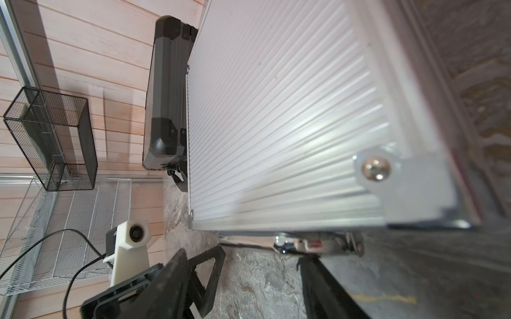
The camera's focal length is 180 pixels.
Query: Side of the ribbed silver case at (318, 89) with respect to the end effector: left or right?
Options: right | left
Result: right
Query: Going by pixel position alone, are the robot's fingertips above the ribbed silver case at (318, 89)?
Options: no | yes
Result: no
